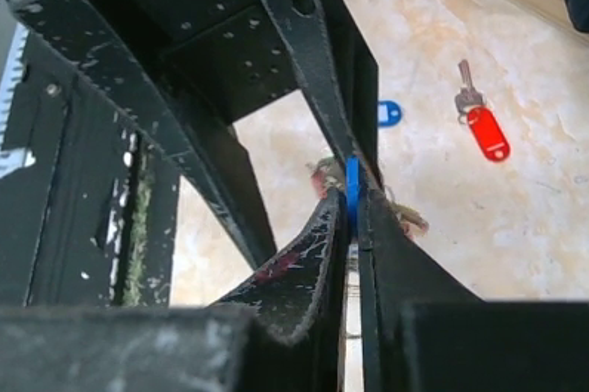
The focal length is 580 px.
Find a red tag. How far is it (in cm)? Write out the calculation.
Location: (481, 120)
Edges: (474, 108), (503, 161)
Size in pixels = sqrt((503 - 474)^2 + (161 - 108)^2) = 60 px
Real size ≈ 4.9 cm
Depth = focal length * real size / size in pixels = 580 * 4.9 / 60 = 47.4 cm
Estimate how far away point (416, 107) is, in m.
0.477
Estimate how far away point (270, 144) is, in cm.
46.8
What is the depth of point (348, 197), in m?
0.140
